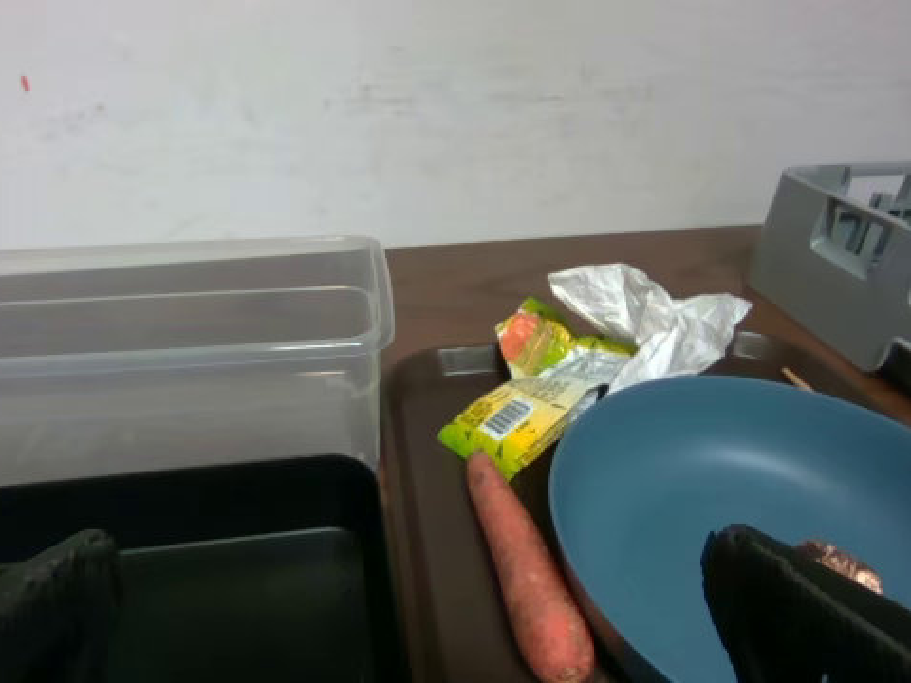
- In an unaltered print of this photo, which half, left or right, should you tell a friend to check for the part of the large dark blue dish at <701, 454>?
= right
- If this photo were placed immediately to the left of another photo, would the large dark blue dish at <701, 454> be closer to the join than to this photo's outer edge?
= yes
